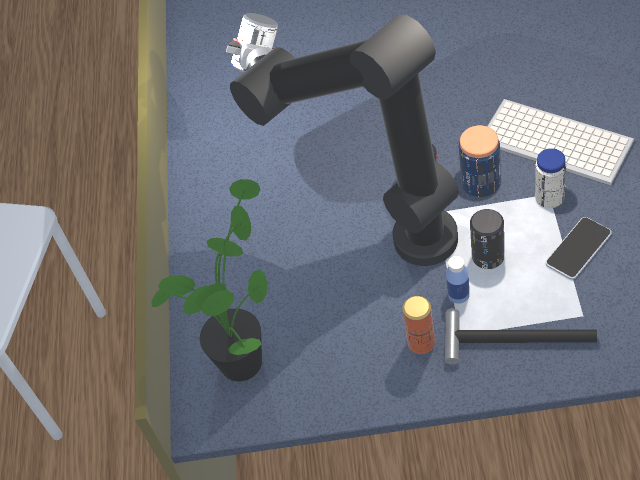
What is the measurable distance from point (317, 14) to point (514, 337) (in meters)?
1.044

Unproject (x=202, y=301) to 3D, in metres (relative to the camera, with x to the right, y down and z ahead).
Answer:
(-0.205, 0.107, 2.014)

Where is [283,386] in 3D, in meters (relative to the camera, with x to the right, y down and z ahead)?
(-0.071, 0.284, 2.236)

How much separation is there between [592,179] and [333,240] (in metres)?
0.558

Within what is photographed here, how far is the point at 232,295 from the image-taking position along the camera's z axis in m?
1.983

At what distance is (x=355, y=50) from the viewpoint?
77.05 inches

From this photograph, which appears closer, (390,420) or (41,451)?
(390,420)

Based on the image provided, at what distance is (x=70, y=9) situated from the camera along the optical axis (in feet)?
13.176

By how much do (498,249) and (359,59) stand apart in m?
0.534

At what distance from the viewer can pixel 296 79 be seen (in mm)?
2074

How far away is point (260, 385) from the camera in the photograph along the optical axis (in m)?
2.244

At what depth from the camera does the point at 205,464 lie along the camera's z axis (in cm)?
251.2

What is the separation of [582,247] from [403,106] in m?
0.537

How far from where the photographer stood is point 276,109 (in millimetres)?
2127

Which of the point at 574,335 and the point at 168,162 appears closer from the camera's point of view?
the point at 574,335

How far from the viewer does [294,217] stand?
247.4cm

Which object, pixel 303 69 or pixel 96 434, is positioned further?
pixel 96 434
